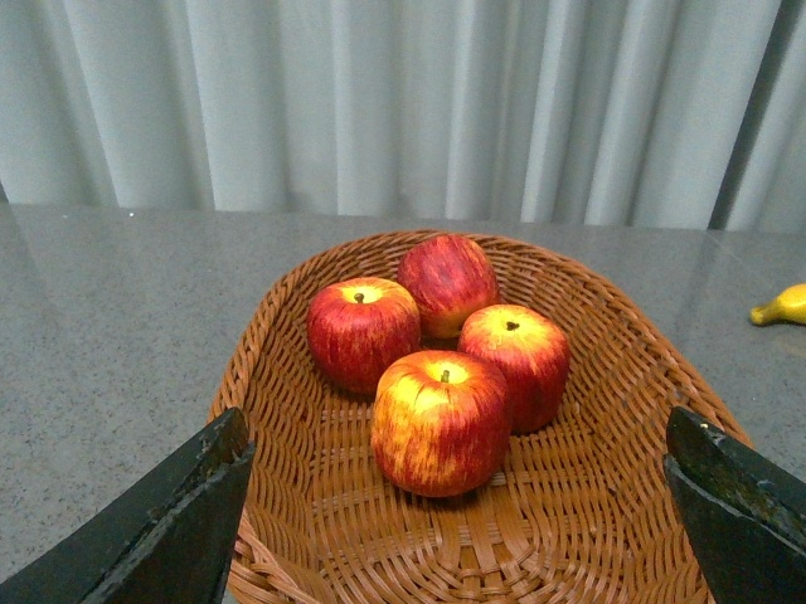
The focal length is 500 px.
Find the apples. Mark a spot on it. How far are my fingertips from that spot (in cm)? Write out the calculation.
Where the fingertips would meet: pixel (446, 415), depth ≈ 10.2 cm
Apples: pixel (441, 422), depth ≈ 22.6 cm
Forward = object depth − fingertip depth = 22.6 − 10.2 = 12.4 cm
Right of the fingertips ≈ 0.8 cm
Down from the fingertips ≈ 2.9 cm
Total distance = √(forward² + right² + down²) = √(12.4² + 0.8² + 2.9²) = 12.8 cm
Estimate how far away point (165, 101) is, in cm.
63.4
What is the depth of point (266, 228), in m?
0.612
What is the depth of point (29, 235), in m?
0.588
